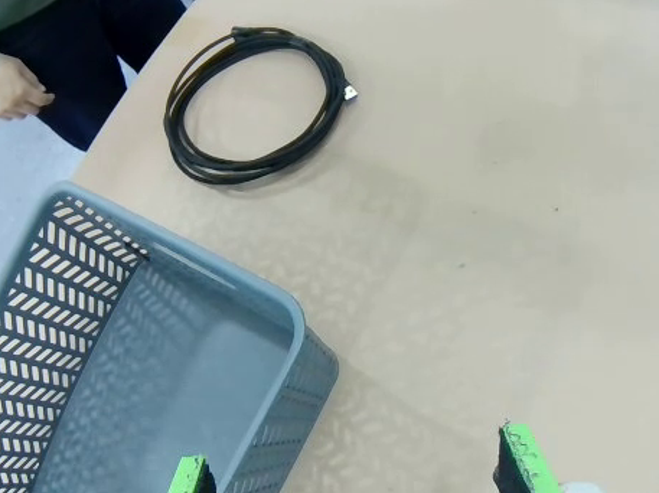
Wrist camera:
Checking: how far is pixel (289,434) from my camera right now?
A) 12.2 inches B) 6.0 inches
A
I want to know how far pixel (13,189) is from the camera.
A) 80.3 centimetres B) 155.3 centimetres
B
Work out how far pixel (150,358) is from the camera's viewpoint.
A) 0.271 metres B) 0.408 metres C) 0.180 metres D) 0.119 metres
B
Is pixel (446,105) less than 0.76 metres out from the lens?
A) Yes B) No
A
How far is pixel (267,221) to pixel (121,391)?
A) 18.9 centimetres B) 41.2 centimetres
A
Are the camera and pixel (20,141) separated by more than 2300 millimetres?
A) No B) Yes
A
